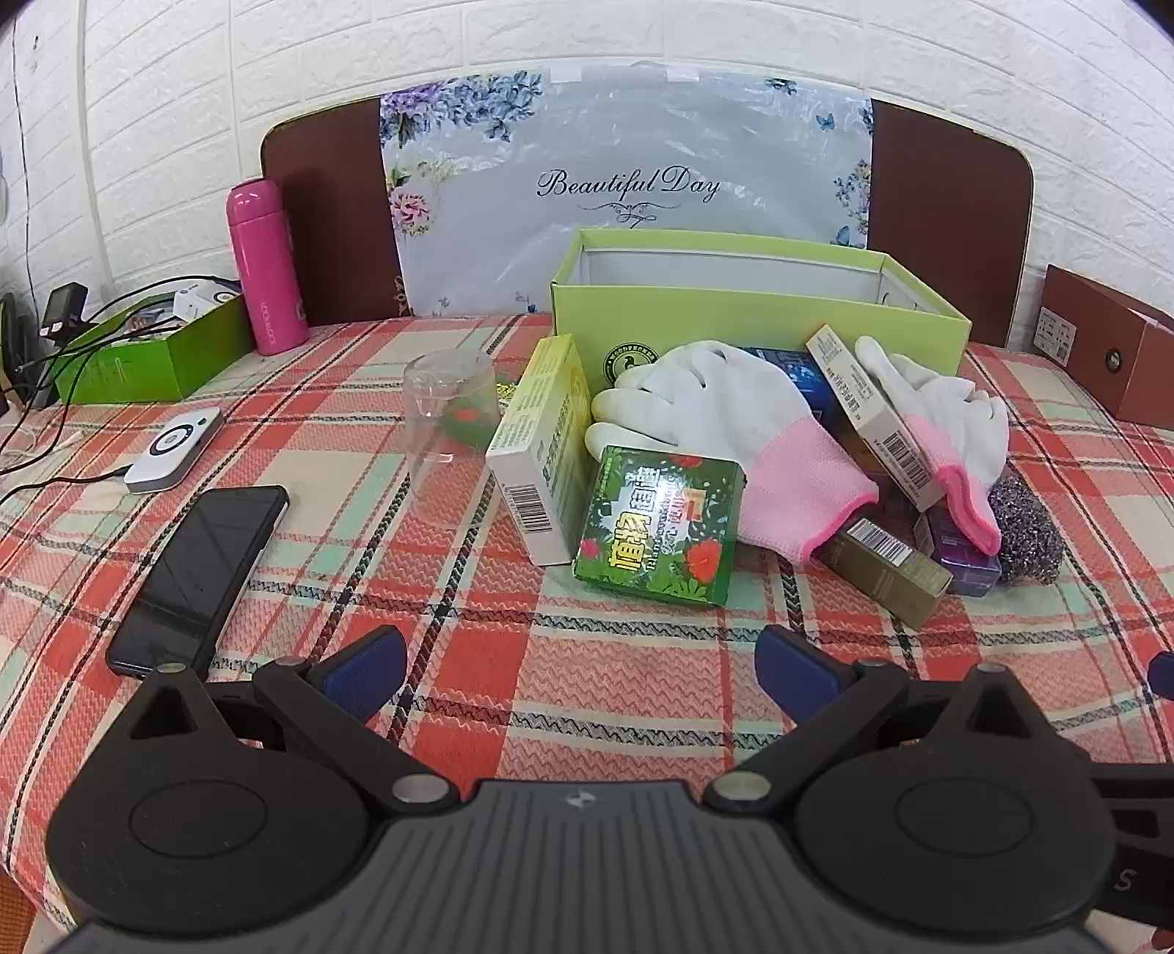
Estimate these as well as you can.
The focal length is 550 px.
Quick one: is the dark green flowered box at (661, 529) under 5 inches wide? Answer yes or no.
yes

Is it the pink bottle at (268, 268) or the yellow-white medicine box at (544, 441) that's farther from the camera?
the pink bottle

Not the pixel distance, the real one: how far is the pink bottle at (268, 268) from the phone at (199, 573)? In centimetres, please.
around 38.9 centimetres

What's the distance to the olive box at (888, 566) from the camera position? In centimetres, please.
around 21.3 centimetres

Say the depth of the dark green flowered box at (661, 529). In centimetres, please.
around 22.6 centimetres

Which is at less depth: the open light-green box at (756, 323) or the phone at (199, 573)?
the phone

